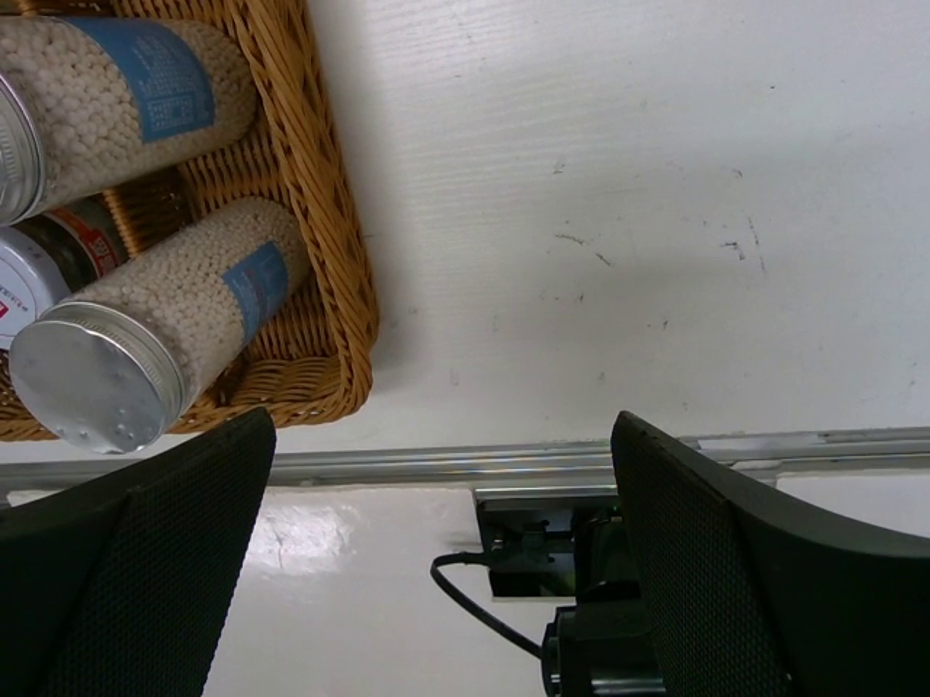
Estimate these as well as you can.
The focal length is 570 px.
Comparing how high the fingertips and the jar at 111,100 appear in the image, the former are lower.
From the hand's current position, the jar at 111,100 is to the left.
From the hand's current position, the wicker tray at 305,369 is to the left.
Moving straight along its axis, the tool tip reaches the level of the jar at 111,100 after 10.7 cm.
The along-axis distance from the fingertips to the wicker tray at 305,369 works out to 13.2 cm.
